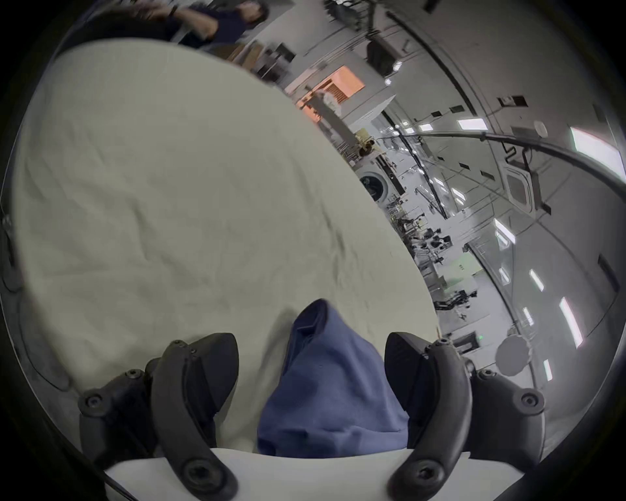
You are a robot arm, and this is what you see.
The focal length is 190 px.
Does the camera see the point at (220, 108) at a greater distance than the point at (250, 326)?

yes

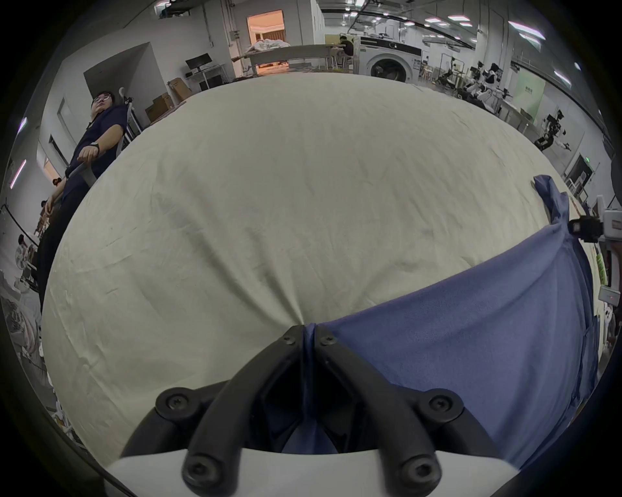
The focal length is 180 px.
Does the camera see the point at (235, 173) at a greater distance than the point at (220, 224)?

yes

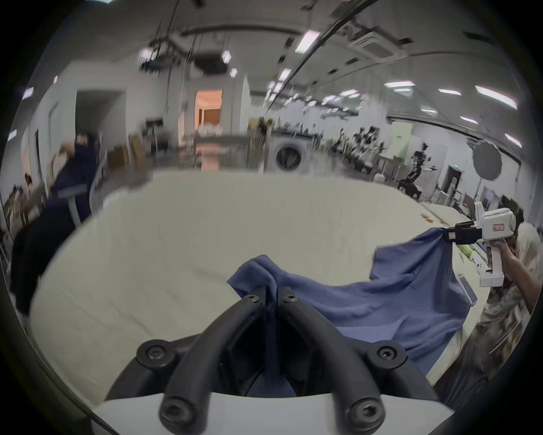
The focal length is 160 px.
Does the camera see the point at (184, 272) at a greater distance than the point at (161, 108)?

no

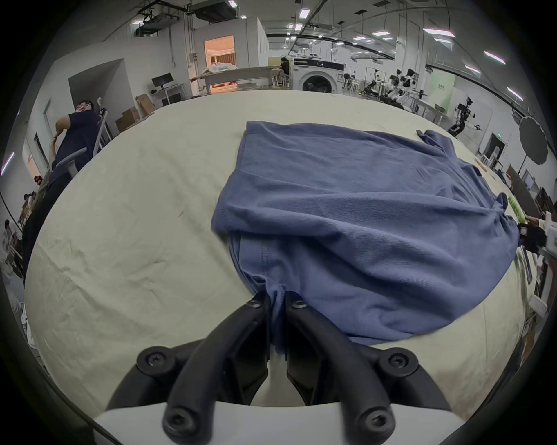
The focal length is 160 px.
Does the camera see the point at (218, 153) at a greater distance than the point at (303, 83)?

no

